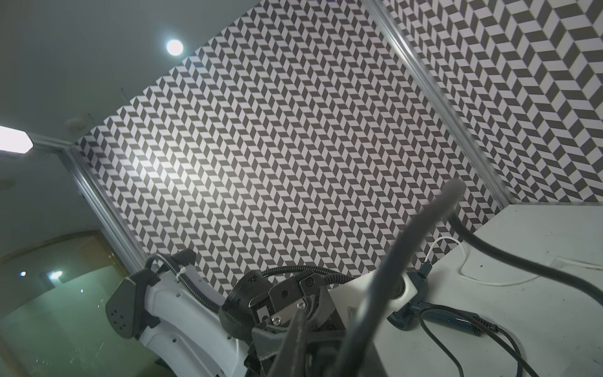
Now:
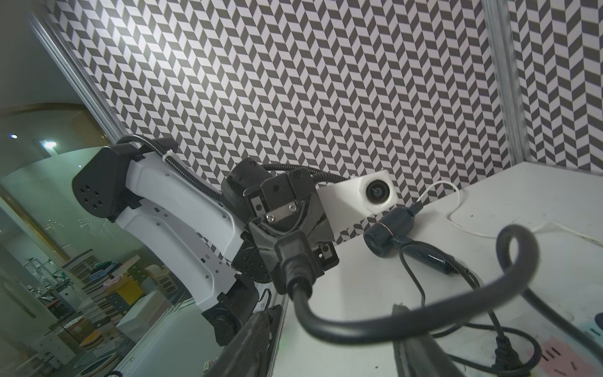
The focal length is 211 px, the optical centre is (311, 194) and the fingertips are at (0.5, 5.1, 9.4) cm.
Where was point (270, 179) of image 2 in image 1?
[279, 284]
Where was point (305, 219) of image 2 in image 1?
[315, 313]
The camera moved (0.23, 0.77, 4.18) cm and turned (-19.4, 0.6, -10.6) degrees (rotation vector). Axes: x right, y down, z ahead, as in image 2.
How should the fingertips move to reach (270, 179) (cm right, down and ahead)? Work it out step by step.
In image 1: (279, 284)
Lens distortion: small, but non-square pixels can throw off triangulation
Depth ≈ 20.0 cm
Right of the camera = (x − centre x) × depth / focal length = (270 − 311) × 20.0 / 211 = -3.9 cm
Down from the camera = (y − centre y) × depth / focal length = (179 − 194) × 20.0 / 211 = -1.4 cm
From the fingertips = (right, down, depth) − fingertips = (-3.9, -1.4, 20.0) − (0.5, 5.1, 9.4) = (-4.4, -6.5, 10.6) cm
If I closed now, would that point be between the fingertips? no
